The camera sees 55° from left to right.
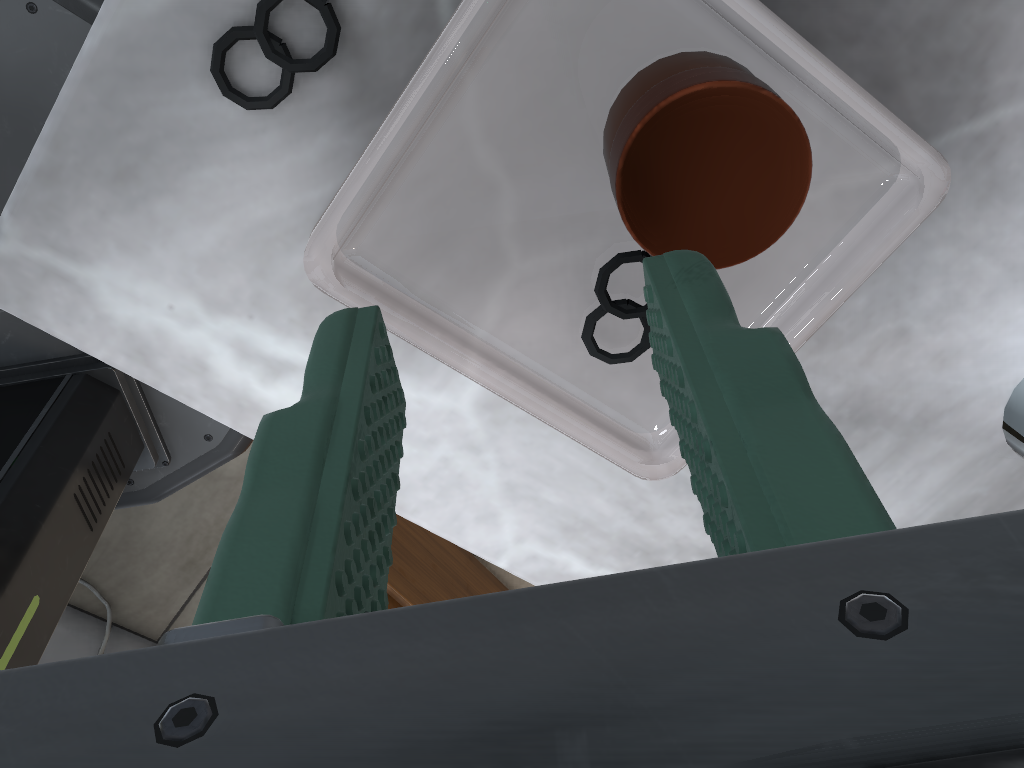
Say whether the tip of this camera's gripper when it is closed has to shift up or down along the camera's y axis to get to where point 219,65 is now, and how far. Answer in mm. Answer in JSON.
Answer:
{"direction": "up", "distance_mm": 53}

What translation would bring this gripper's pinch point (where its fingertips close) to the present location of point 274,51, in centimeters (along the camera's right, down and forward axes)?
(-4.7, -5.5, 2.3)

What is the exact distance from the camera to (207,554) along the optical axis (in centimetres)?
134.8

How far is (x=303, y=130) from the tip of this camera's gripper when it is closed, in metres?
0.07

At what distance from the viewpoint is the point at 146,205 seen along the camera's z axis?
0.20 m

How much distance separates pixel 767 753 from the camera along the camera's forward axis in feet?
0.20

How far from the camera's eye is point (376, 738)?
68 mm

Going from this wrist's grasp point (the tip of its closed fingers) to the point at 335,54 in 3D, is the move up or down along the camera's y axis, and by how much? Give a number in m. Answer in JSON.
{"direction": "up", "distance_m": 0.055}

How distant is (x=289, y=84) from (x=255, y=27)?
1.2cm

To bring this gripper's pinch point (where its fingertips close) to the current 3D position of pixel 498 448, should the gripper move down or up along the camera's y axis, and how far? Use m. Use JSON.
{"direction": "down", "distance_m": 0.024}

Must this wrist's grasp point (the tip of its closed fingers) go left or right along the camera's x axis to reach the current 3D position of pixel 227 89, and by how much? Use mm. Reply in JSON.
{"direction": "left", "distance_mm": 57}

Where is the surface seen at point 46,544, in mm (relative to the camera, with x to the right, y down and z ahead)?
(-349, 120, 734)

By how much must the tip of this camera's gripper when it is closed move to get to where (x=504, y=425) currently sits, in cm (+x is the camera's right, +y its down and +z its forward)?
(-0.3, 1.9, 7.3)

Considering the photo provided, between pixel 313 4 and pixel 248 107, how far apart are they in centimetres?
2.4

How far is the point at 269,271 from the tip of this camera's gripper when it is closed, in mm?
75

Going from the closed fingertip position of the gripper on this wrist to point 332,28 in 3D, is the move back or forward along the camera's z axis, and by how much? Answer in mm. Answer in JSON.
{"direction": "forward", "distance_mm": 21}

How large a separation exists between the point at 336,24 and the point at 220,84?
0.03m

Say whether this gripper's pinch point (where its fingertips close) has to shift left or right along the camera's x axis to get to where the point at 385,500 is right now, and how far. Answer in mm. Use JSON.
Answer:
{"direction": "left", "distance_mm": 19}

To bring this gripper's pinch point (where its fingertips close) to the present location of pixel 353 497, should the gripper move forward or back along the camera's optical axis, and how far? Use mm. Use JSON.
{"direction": "back", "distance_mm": 44}

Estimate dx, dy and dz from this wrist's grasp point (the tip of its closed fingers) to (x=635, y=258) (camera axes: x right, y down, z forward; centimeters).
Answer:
(2.5, -1.8, 4.1)
